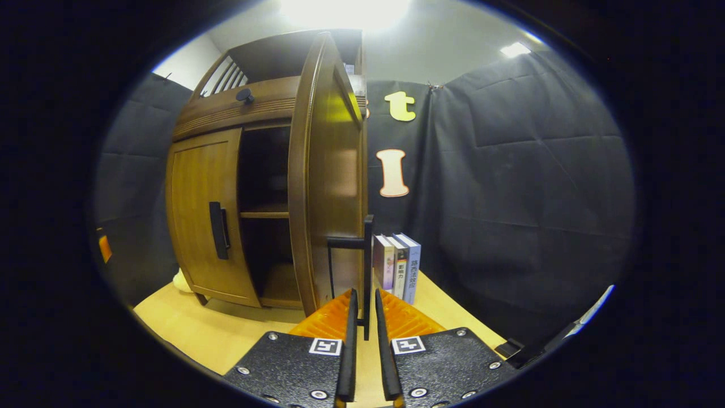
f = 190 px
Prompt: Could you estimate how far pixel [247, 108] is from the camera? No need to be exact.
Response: 30 centimetres.

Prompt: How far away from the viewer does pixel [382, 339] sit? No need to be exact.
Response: 7 centimetres.

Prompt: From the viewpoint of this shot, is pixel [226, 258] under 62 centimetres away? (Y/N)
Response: Y.

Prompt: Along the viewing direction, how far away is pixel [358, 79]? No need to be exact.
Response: 35 centimetres.

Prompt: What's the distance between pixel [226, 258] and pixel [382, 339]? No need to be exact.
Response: 40 centimetres.

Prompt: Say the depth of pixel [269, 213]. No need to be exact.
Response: 37 centimetres.

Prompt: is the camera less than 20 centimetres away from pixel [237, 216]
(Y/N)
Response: N.

